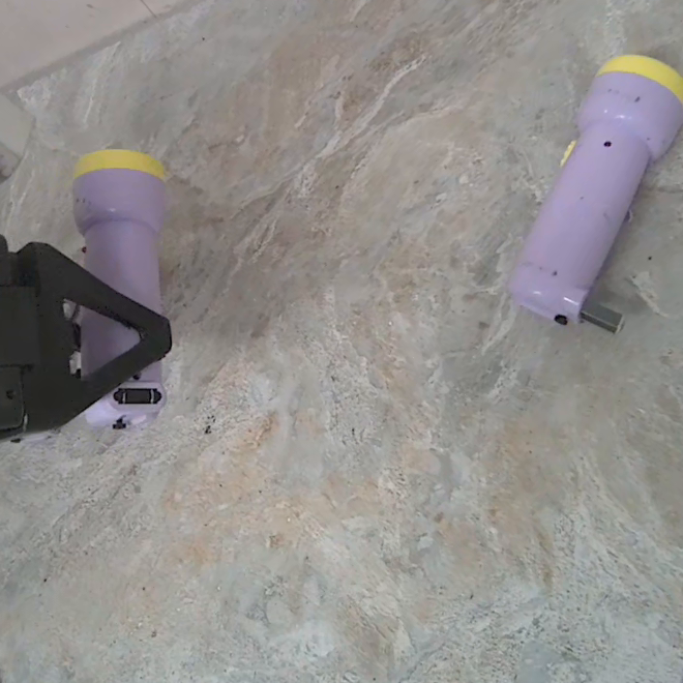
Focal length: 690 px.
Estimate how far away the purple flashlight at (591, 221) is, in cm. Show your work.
Physical size ≈ 12.7 cm
Edge pixels: (559, 322), (644, 56)
Size in pixels = √((644 − 559)² + (322 − 56)²) = 279 px
Depth = focal length × physical size / size in pixels = 690 × 12.7 / 279 = 31.4 cm
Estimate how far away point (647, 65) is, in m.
0.33
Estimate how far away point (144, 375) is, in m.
0.35
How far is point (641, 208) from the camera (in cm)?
35.3
